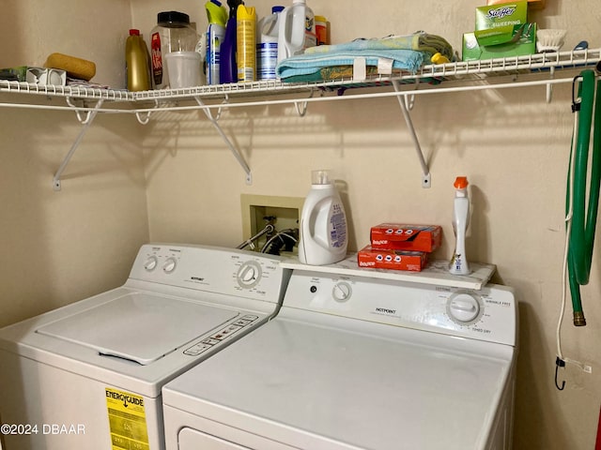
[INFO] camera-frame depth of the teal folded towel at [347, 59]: 1.69 meters.
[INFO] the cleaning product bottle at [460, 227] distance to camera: 1.78 meters.
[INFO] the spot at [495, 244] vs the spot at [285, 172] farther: The spot at [285, 172].
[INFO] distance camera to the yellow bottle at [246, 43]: 1.96 meters.
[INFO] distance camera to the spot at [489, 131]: 1.85 meters.
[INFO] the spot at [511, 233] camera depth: 1.86 meters.
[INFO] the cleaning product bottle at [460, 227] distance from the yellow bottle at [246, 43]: 0.81 meters.
